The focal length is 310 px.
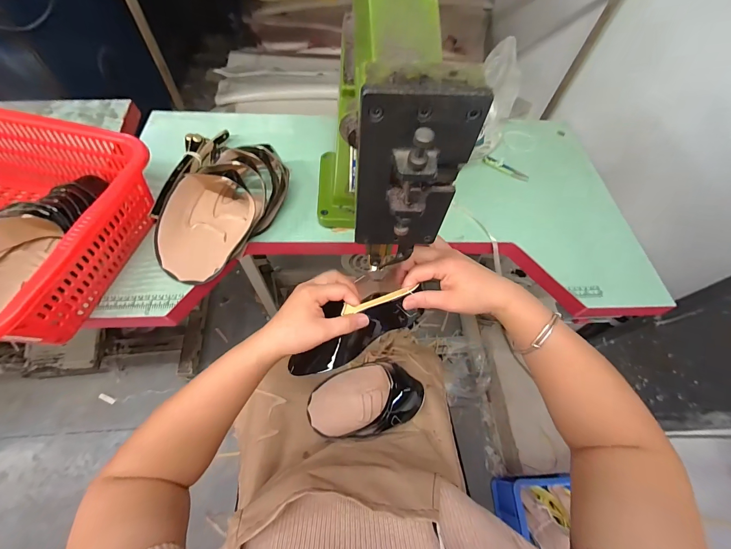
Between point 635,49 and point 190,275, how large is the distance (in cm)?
140.0

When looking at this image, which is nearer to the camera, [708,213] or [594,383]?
[594,383]

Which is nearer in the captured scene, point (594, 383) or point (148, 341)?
point (594, 383)

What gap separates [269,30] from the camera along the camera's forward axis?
5.680ft

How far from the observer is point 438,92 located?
175 millimetres

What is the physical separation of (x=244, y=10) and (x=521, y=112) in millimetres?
1511

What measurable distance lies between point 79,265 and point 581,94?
5.088 ft

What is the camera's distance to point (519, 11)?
1570mm

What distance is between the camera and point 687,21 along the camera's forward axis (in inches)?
32.54

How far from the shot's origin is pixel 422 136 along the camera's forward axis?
181mm

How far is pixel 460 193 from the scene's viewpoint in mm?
670

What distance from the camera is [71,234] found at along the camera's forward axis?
1.211 ft

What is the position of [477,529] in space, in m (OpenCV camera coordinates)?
(0.093, 0.213, 0.260)

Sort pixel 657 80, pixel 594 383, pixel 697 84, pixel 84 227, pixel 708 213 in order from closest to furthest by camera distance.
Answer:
pixel 594 383 → pixel 84 227 → pixel 708 213 → pixel 697 84 → pixel 657 80

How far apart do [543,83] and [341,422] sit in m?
1.560

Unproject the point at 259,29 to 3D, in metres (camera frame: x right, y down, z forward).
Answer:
(-0.584, -1.353, 1.720)

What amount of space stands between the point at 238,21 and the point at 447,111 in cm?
205.2

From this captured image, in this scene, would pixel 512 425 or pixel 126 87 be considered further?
pixel 126 87

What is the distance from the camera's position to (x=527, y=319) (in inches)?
13.03

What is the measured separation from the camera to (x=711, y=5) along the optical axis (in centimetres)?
77.3

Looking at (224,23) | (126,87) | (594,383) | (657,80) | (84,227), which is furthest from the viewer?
(224,23)

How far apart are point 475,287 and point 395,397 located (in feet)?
1.037

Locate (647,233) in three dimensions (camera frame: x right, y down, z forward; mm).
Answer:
(788, -115, 868)
